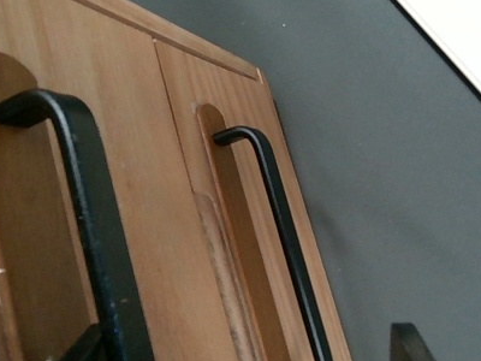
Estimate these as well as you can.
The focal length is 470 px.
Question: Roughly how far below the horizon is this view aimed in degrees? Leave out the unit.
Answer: 62

